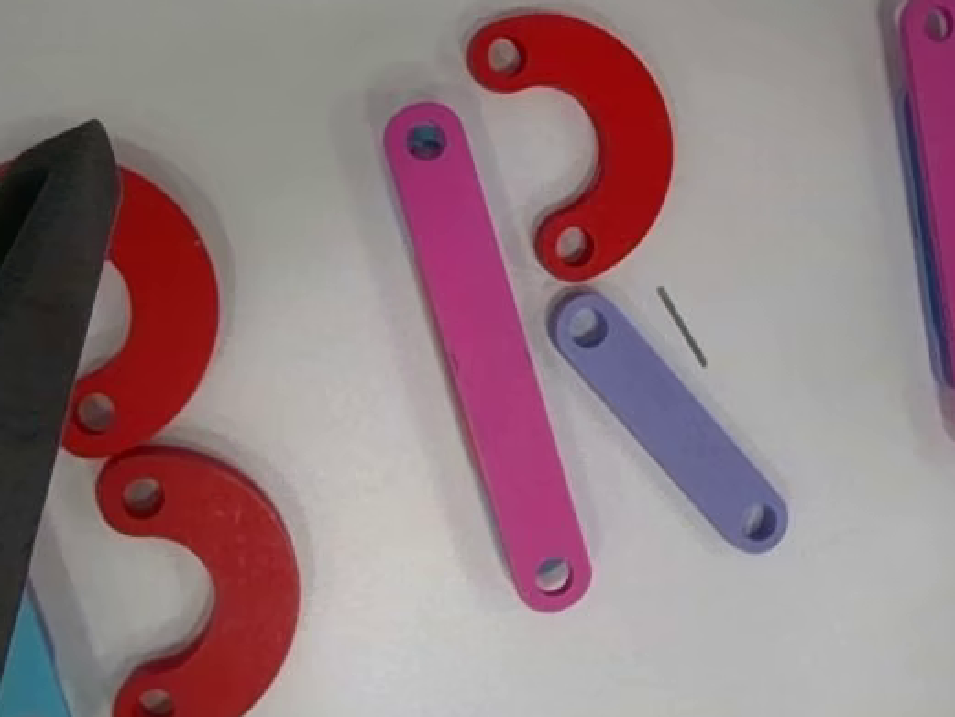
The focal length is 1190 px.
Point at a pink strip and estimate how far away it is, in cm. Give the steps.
Pixel: (440, 195)
Endpoints: (412, 105), (561, 608)
Apparent span = sqrt((561 - 412)^2 + (608 - 105)^2) = 525 px
Physical span: about 13.2 cm
Distance from the camera = focal length * physical span / apparent span = 1190 * 13.2 / 525 = 29.9 cm
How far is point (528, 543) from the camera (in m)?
0.295
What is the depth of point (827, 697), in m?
0.325
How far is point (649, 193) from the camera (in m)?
0.304
